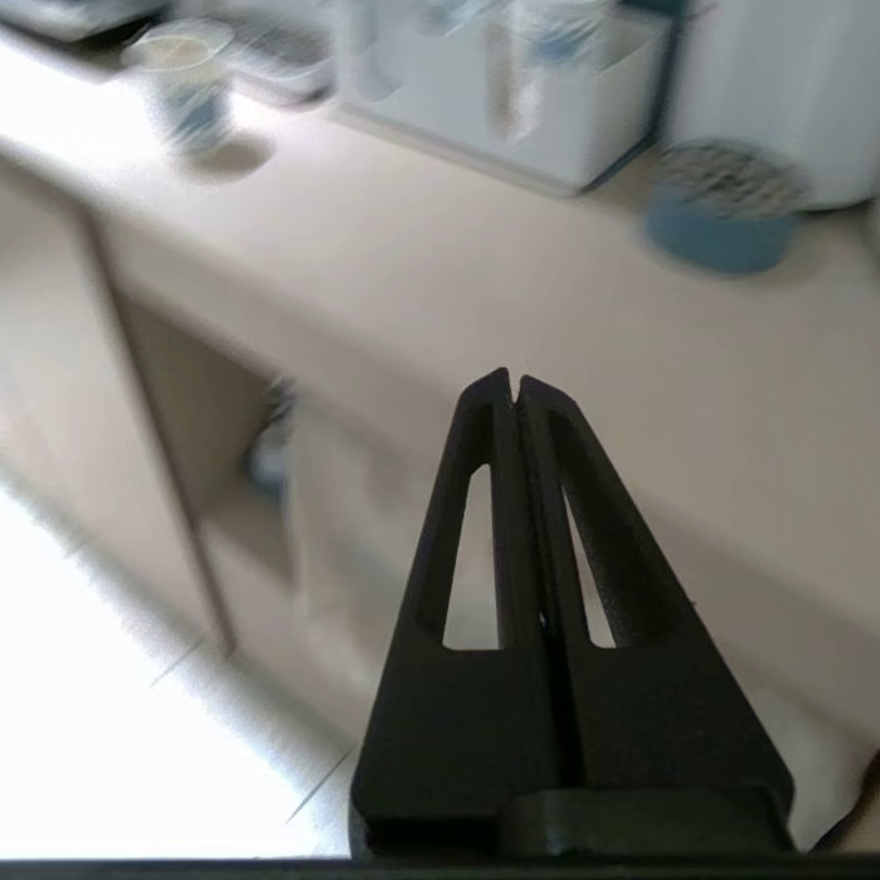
[request] I need the length of the cup at [176, 57].
[A] 11.2 centimetres
[B] 6.7 centimetres
[reply] A
[request] Tell me the distance from the viewpoint to the cup at [176, 57].
[A] 120.1 centimetres
[B] 69.6 centimetres
[reply] B
[request] How wide does the cup at [176, 57] measure?
[A] 7.1 centimetres
[B] 2.6 centimetres
[C] 1.6 centimetres
[D] 4.3 centimetres
[reply] A
